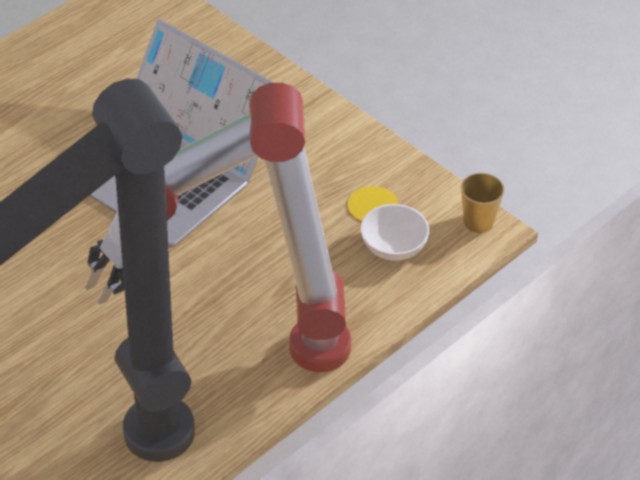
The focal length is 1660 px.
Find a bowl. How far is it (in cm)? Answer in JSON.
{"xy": [394, 231], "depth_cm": 318.2}
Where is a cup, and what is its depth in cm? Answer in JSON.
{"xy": [481, 201], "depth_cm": 320.8}
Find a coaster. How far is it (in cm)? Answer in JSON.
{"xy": [369, 200], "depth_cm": 324.0}
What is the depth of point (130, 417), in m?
2.84
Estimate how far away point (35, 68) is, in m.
3.50
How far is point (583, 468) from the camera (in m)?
2.97
